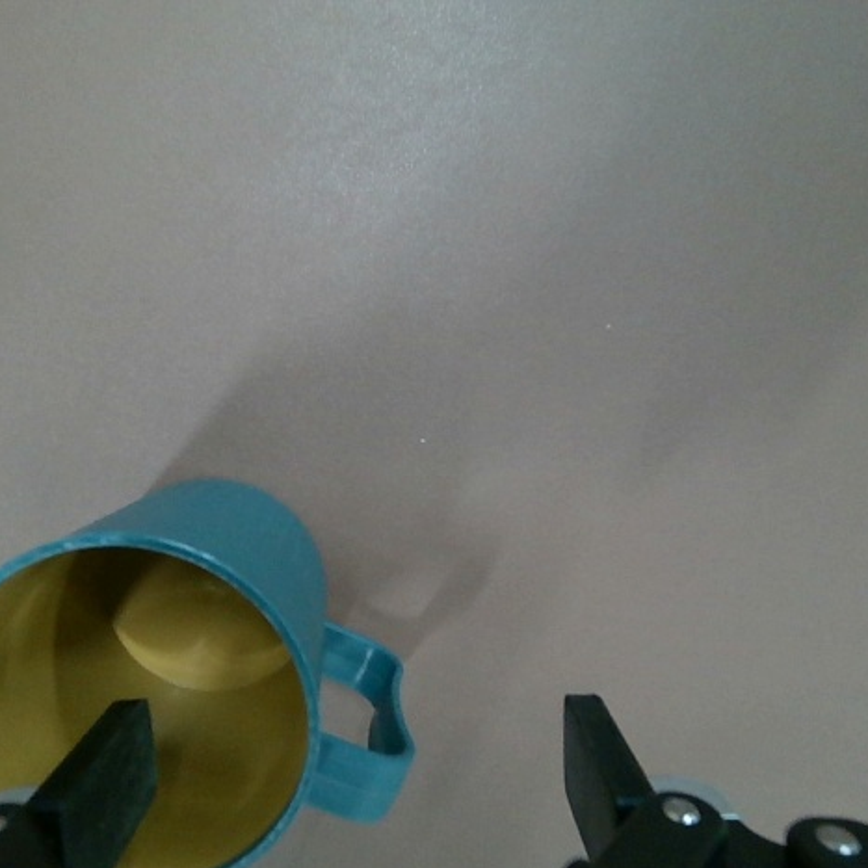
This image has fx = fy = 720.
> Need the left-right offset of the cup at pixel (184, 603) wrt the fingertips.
5.8 centimetres to the left
